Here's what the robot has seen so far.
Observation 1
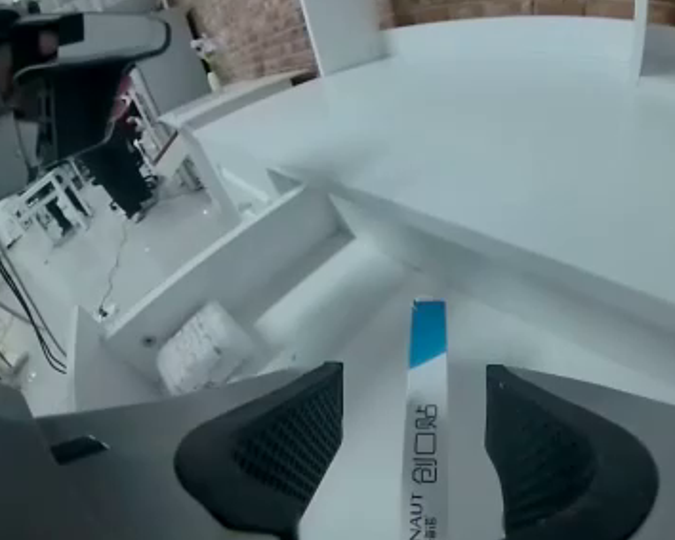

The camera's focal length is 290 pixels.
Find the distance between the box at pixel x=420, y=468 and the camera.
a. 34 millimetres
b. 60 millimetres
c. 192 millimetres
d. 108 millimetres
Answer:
d. 108 millimetres
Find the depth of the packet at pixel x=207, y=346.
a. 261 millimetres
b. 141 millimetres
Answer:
a. 261 millimetres
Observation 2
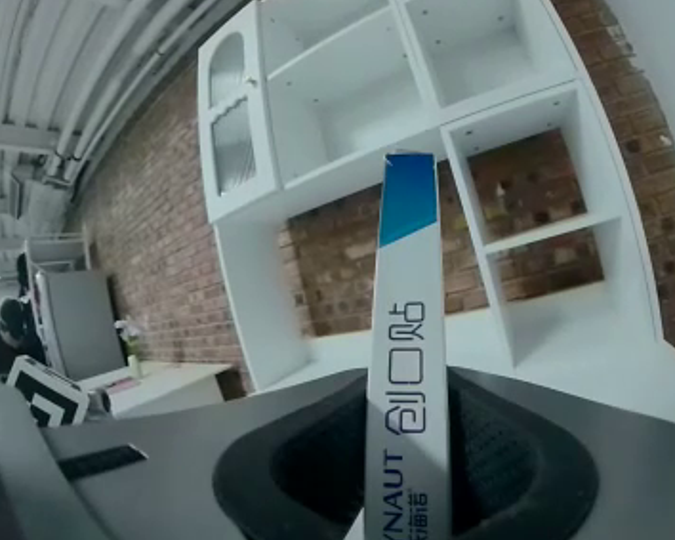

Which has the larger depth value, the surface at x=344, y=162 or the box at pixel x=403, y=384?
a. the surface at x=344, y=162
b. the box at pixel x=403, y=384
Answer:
a. the surface at x=344, y=162
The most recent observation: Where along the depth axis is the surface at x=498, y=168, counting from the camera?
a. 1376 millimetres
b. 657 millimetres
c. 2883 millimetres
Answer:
b. 657 millimetres
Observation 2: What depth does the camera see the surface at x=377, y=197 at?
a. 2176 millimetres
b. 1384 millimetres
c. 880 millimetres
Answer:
c. 880 millimetres
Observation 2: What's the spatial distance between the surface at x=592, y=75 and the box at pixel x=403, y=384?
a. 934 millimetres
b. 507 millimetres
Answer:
a. 934 millimetres
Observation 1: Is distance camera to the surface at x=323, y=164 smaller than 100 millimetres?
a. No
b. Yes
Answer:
a. No
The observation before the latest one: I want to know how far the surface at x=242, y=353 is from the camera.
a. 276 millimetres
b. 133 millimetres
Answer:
a. 276 millimetres
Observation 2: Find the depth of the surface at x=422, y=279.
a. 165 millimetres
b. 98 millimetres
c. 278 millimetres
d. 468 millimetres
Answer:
b. 98 millimetres
